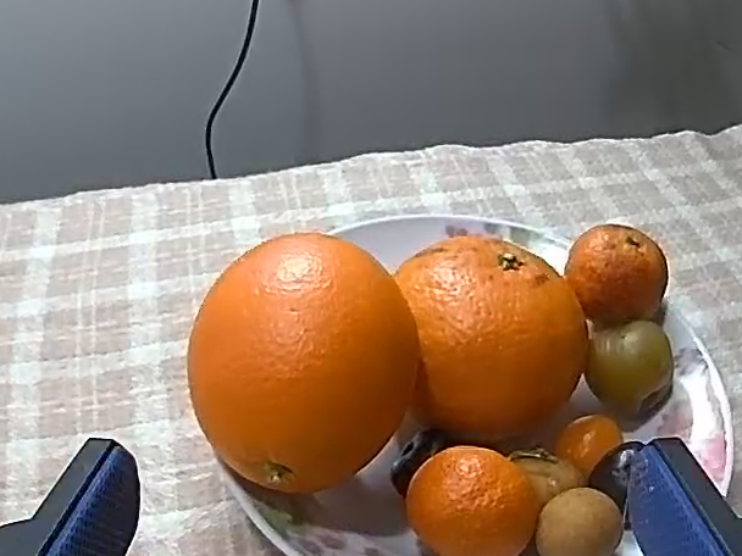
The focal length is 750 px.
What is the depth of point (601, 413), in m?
0.262
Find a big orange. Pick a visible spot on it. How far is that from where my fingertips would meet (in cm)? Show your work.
Where the fingertips would meet: at (383, 441), depth ~ 13.1 cm
Big orange: at (300, 342), depth ~ 18.3 cm
Forward = object depth - fingertip depth = 18.3 - 13.1 = 5.2 cm
Right of the fingertips ~ -2.0 cm
Down from the fingertips ~ -1.1 cm
Straight-line distance = sqrt(forward**2 + right**2 + down**2) = sqrt(5.2**2 + (-2.0)**2 + (-1.1)**2) = 5.7 cm
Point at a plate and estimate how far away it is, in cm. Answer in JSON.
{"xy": [348, 534], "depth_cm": 20.4}
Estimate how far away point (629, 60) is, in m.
0.603
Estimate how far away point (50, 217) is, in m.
0.340
